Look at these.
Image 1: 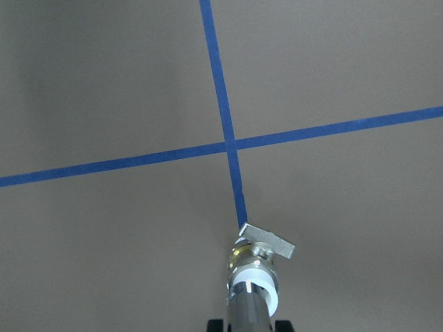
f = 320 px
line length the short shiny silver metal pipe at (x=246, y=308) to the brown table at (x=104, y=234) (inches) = 7.8
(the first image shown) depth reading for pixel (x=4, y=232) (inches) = 13.0
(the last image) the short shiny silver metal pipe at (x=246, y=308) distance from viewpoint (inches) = 7.2
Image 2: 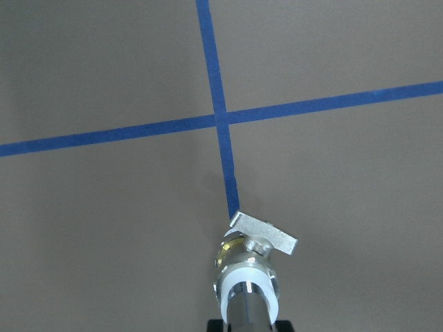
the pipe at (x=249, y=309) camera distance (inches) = 6.3
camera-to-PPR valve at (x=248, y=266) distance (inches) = 7.7
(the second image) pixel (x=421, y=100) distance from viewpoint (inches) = 9.9
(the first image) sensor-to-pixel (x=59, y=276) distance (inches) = 13.2
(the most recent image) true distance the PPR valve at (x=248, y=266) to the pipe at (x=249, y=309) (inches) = 1.4
